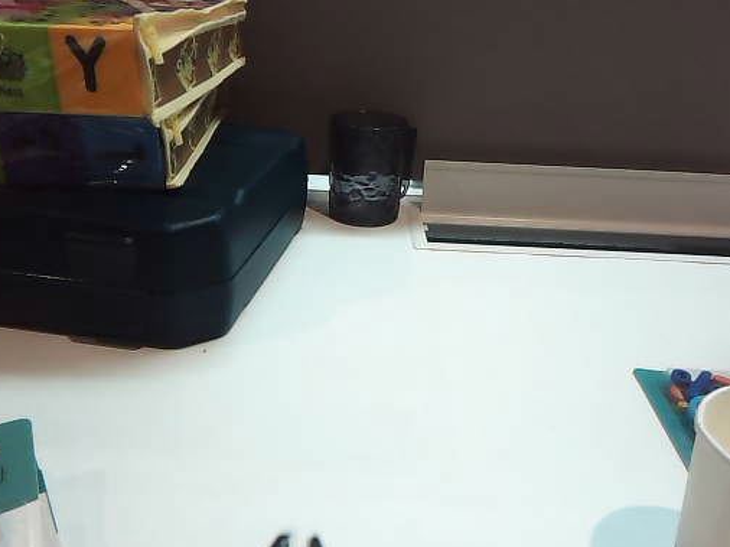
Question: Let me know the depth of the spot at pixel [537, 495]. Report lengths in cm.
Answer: 33

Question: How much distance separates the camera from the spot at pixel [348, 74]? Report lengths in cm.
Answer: 68

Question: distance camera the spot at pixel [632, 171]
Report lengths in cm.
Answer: 69

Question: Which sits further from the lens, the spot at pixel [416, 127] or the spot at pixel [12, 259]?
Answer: spot at pixel [416, 127]

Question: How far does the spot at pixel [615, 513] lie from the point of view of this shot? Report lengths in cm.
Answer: 32

